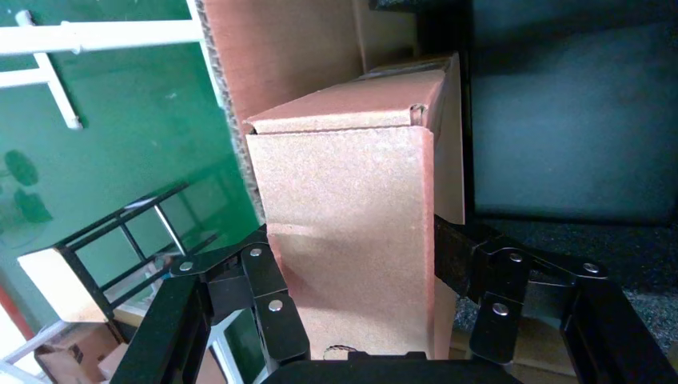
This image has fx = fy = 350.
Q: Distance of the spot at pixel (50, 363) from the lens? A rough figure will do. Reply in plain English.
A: Roughly 1.2 m from the viewpoint.
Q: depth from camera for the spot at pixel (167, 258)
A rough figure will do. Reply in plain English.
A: Depth: 1.6 m.
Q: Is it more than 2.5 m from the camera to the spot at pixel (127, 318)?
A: No.
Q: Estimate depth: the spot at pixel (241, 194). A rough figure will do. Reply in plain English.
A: 1.3 m.
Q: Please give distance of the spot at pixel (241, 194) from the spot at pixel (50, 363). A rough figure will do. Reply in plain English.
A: They're about 0.9 m apart.
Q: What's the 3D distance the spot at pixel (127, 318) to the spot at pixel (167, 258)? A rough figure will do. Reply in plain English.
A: Roughly 0.3 m in a straight line.
